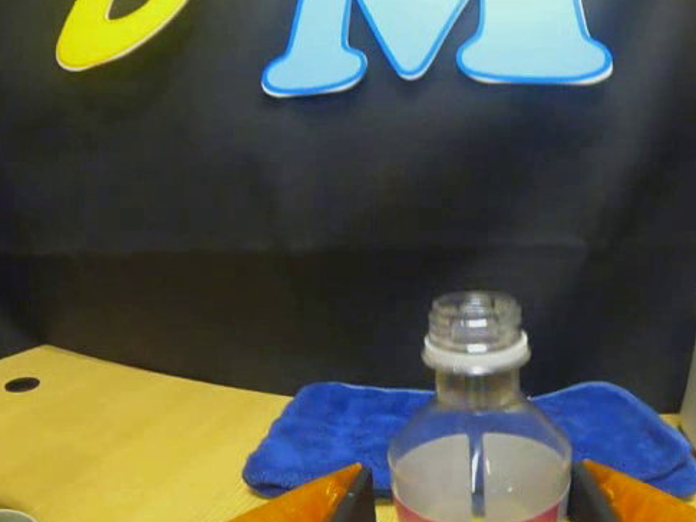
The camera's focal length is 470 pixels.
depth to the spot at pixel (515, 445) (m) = 0.111
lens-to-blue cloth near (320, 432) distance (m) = 0.352
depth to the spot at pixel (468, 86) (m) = 0.392
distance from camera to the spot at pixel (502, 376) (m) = 0.114
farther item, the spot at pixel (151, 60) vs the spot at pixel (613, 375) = spot at pixel (151, 60)
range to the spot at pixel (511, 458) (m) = 0.108
